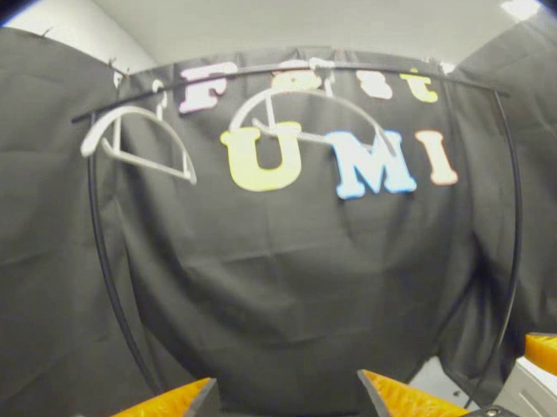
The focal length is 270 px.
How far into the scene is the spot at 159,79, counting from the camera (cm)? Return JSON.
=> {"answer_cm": 107.2}
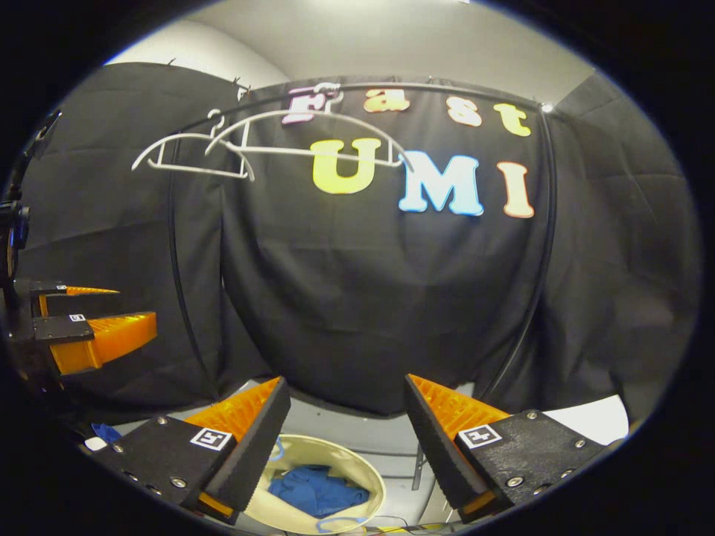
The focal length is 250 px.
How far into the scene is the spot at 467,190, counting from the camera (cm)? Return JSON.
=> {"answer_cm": 86.5}
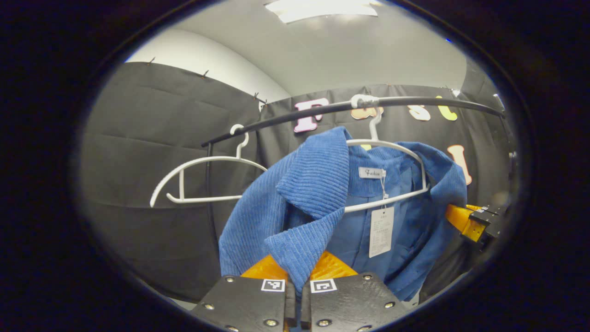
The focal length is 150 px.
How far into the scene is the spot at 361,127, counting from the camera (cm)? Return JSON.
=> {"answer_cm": 85.9}
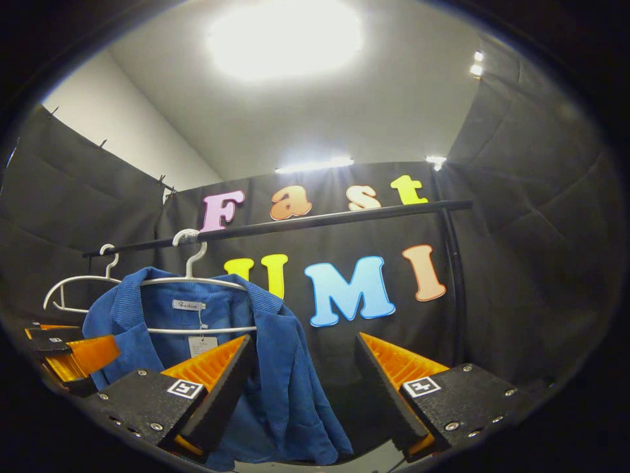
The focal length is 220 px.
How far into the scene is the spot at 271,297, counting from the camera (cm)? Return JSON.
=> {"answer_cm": 34.2}
